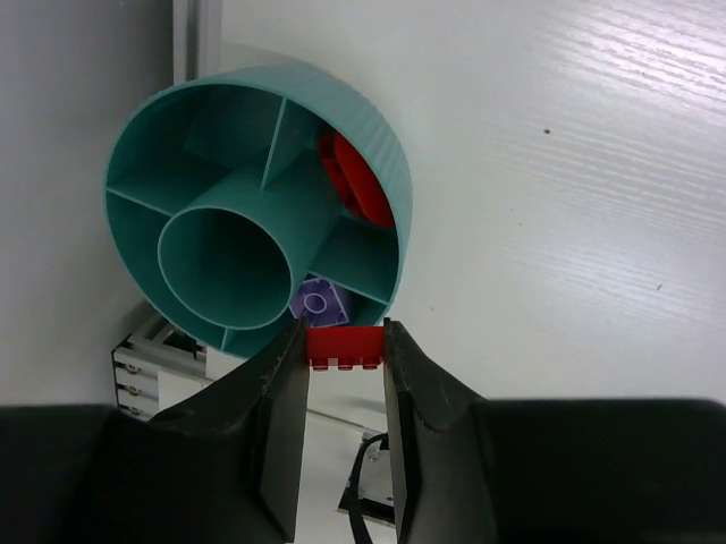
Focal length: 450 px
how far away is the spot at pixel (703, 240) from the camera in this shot 26.3 cm
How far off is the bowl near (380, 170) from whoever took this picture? 18.1 cm
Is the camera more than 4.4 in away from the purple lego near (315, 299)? yes
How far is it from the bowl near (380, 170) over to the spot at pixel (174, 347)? 33.7 cm
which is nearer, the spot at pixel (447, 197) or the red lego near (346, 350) the red lego near (346, 350)
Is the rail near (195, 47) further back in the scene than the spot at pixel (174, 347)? no
